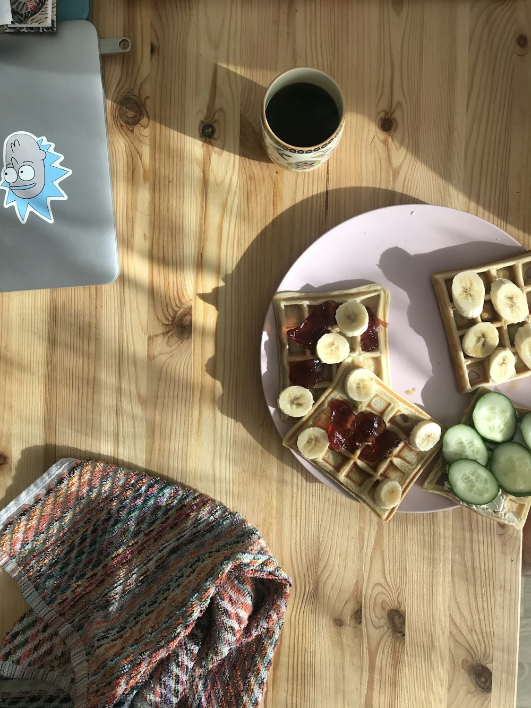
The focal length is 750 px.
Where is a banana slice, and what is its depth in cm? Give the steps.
Location: (468, 293)
Opposite edges: (465, 270), (471, 318)
Size in the image = sqrt((471 - 465)^2 + (318 - 270)^2) = 48 px
Actual size ≈ 4.1 cm
Distance = focal length * actual size / size in the image = 750 * 4.1 / 48 = 64.1 cm
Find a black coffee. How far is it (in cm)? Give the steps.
Location: (302, 114)
Opposite edges: (265, 109), (339, 119)
Size in the image = sqrt((339 - 265)^2 + (119 - 109)^2) = 75 px
Actual size ≈ 6.1 cm
Distance = focal length * actual size / size in the image = 750 * 6.1 / 75 = 61.0 cm
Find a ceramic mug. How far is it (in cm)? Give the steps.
Location: (296, 151)
Opposite edges: (294, 171), (310, 68)
Size in the image = sqrt((310 - 294)^2 + (171 - 68)^2) = 104 px
Actual size ≈ 8.5 cm
Distance = focal length * actual size / size in the image = 750 * 8.5 / 104 = 61.3 cm
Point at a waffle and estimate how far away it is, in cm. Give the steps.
Location: (351, 461)
Opposite edges: (327, 389), (407, 491)
Size in the image = sqrt((407 - 327)^2 + (491 - 389)^2) = 130 px
Actual size ≈ 11.1 cm
Distance = focal length * actual size / size in the image = 750 * 11.1 / 130 = 64.0 cm
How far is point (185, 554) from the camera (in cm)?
65.0
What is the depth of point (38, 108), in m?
0.626
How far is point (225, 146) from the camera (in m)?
0.667
